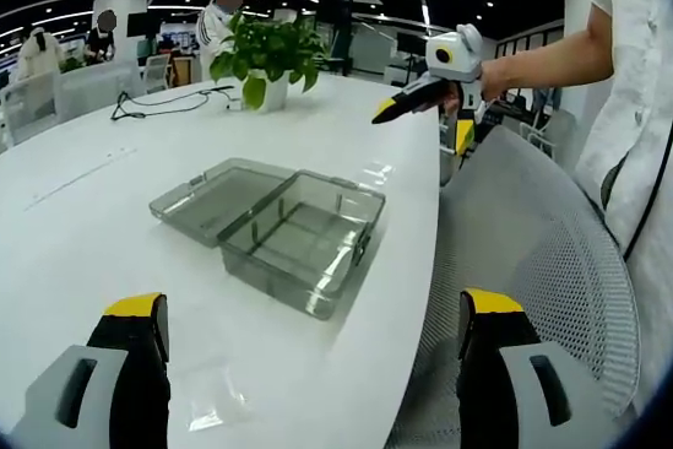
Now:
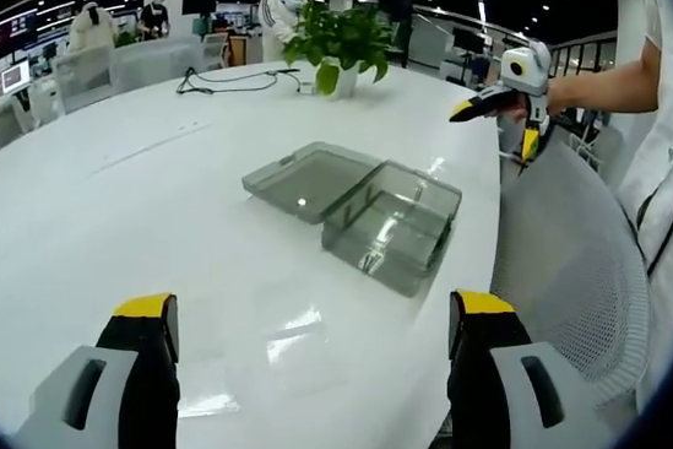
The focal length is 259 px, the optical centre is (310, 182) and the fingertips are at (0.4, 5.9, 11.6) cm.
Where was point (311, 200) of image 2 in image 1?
[214, 221]
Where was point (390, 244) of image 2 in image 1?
[303, 262]
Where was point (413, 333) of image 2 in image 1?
[331, 361]
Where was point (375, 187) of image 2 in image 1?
[290, 200]
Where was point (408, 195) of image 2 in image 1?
[329, 205]
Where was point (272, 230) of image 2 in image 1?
[180, 256]
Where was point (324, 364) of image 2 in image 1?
[230, 401]
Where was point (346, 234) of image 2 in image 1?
[254, 255]
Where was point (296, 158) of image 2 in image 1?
[207, 178]
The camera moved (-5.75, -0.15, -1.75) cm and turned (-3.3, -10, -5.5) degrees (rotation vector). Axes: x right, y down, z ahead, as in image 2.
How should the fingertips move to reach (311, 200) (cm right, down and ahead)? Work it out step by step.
Same point in image 1: (214, 221)
Lens distortion: too large to triangulate
Estimated depth ≈ 28.8 cm
Right of the camera = (x − centre x) × depth / focal length = (311 − 310) × 28.8 / 259 = 0.1 cm
Down from the camera = (y − centre y) × depth / focal length = (200 − 182) × 28.8 / 259 = 2.0 cm
From the fingertips = (right, down, depth) − fingertips = (0.1, 2.0, 28.8) − (0.4, 5.9, 11.6) = (-0.3, -3.9, 17.2) cm
Between the fingers? no
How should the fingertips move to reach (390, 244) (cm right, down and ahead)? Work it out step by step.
Same point in image 1: (303, 262)
Lens distortion: too large to triangulate
Estimated depth ≈ 27.6 cm
Right of the camera ≈ 9.0 cm
Down from the camera ≈ 7.0 cm
From the fingertips = (right, down, depth) − fingertips = (9.0, 7.0, 27.6) − (0.4, 5.9, 11.6) = (8.6, 1.1, 16.0) cm
Between the fingers? no
